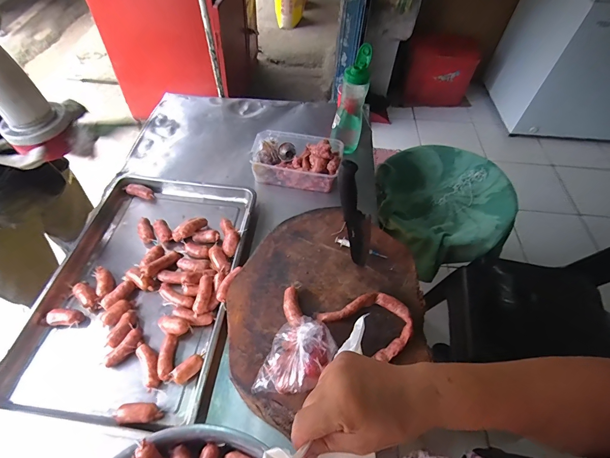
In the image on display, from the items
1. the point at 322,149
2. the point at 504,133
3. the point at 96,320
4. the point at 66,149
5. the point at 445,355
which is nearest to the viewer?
the point at 66,149

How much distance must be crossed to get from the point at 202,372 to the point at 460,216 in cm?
91.9

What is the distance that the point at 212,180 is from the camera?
95.3cm

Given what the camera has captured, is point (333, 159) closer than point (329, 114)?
Yes

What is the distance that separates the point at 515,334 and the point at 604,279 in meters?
0.304

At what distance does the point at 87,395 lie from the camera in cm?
61.7

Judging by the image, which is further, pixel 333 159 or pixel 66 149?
pixel 333 159

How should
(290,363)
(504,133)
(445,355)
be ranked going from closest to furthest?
(290,363) < (445,355) < (504,133)

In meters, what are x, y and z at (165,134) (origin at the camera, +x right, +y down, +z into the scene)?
(-0.457, -0.310, 1.085)

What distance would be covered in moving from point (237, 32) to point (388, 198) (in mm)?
1592

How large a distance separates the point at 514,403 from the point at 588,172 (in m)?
2.379

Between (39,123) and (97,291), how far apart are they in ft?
1.347

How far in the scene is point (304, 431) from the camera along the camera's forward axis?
0.271m

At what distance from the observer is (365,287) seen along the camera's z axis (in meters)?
0.658

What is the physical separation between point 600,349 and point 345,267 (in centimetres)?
68.2

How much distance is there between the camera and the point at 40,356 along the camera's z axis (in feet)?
2.154

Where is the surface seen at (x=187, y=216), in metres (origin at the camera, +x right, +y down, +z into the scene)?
(-0.318, -0.034, 0.891)

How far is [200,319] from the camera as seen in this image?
0.690 m

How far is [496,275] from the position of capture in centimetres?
92.5

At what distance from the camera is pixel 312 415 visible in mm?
273

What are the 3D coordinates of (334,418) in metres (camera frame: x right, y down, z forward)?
(0.023, 0.152, 0.264)

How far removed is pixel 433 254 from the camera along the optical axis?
1.023 metres

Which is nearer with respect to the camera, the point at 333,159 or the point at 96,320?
the point at 96,320
